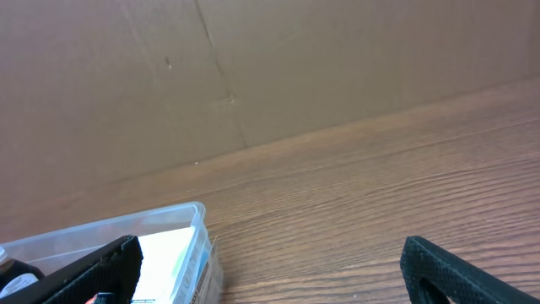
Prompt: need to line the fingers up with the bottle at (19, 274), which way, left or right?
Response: left

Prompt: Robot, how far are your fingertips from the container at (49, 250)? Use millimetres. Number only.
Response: 368

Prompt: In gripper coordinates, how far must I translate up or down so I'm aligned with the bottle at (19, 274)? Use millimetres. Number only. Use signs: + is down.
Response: 203

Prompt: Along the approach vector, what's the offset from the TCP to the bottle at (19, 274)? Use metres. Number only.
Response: 0.164

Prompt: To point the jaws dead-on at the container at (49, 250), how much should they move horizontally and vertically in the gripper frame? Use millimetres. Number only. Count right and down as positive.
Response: -269, 178

